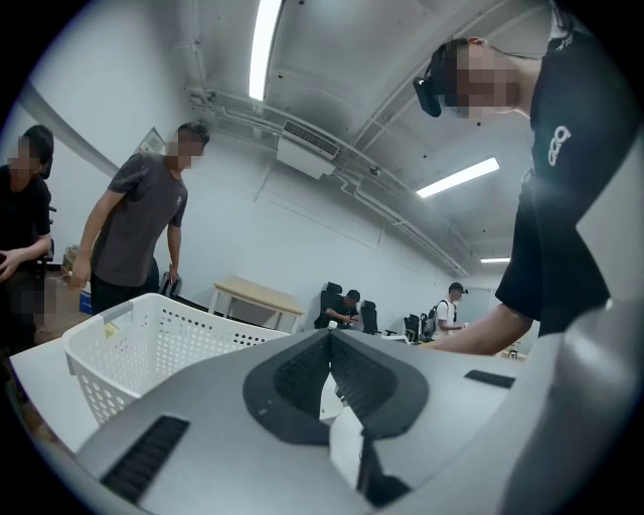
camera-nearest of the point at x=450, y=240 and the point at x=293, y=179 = point at x=293, y=179
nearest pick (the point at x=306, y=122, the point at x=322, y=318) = point at x=306, y=122
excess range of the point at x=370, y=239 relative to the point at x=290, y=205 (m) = 0.58
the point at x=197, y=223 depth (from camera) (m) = 2.04
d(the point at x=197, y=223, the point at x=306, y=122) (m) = 2.27
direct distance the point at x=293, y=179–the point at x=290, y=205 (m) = 0.55
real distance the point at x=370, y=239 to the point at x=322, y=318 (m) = 1.93
